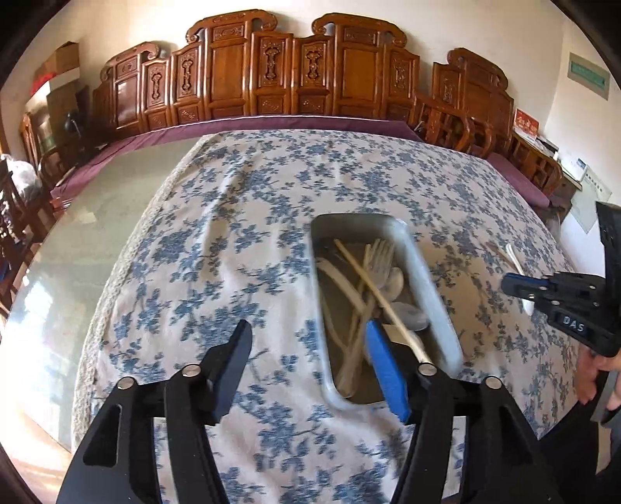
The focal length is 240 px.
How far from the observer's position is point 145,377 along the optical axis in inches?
7.40

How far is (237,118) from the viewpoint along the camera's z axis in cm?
104.4

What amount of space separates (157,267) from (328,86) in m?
1.235

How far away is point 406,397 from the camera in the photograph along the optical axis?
0.068 m

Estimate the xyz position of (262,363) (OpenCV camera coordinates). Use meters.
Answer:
(-0.046, 0.098, 0.217)

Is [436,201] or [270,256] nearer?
[270,256]

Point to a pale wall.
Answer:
[504,35]

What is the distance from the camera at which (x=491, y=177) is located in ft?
1.845

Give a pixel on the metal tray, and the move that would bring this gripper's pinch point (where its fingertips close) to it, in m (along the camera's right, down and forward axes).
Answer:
[433,287], offset (0.126, -0.011, 0.090)

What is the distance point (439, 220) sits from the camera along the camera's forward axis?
1.242ft

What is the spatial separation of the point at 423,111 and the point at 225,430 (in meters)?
1.415

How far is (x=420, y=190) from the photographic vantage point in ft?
1.434

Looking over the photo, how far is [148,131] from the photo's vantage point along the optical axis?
1.055m

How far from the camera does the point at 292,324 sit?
0.808 feet

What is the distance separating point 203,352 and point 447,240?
1.257 feet

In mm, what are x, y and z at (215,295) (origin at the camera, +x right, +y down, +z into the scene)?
(-111, 37, 261)

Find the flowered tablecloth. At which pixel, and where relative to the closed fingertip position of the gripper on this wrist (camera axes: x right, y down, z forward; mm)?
(241, 232), offset (-99, -80, 202)

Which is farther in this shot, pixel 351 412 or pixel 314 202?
pixel 314 202

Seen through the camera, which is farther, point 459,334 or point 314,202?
point 314,202

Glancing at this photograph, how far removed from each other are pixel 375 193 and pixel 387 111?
104.5cm
